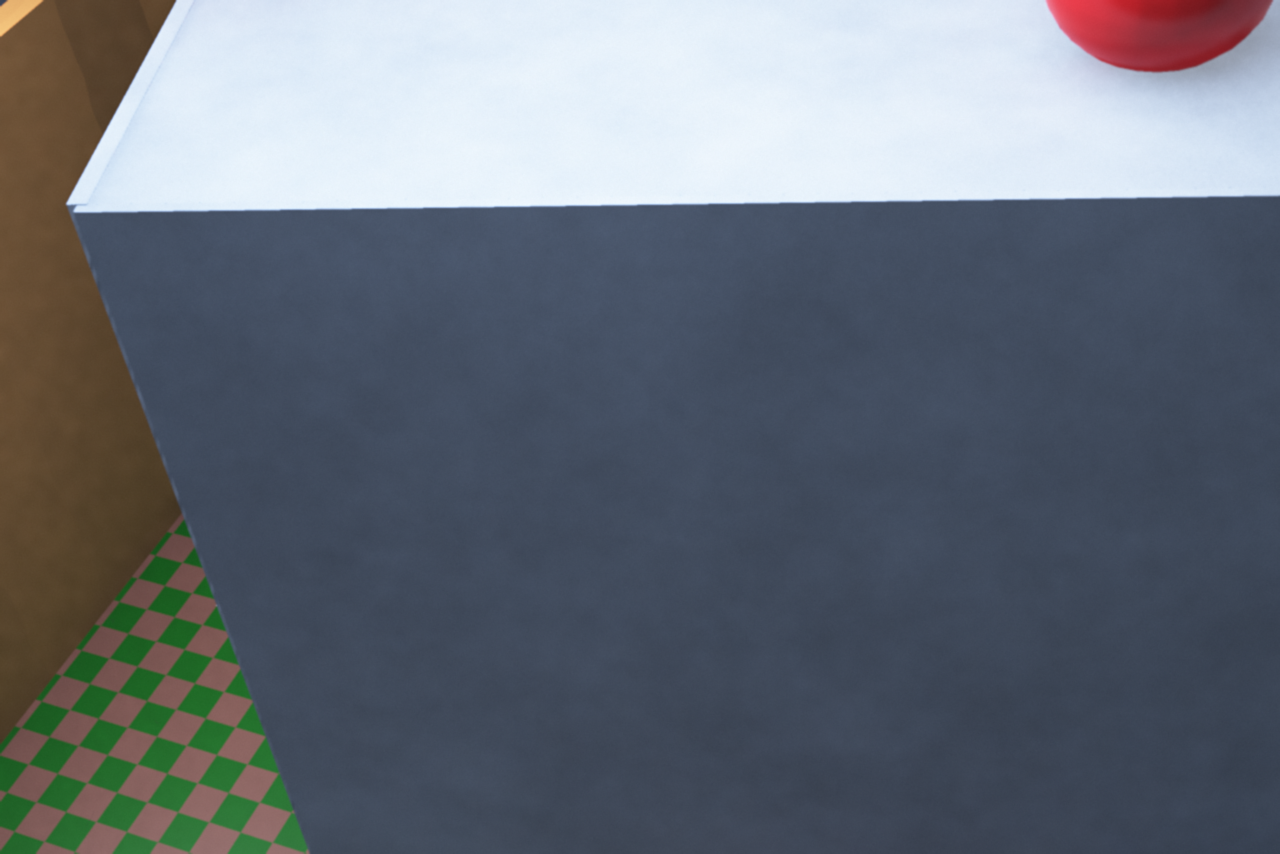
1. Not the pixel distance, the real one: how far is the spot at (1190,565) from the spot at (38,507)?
70 centimetres
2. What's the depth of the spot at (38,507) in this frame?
105 centimetres
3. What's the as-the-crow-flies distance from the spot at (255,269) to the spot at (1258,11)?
32 centimetres
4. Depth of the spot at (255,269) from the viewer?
56 centimetres
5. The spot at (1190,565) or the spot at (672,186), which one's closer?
the spot at (672,186)
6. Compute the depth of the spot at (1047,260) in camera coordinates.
53 centimetres
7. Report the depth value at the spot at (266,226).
55 centimetres
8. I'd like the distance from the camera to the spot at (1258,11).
53 centimetres
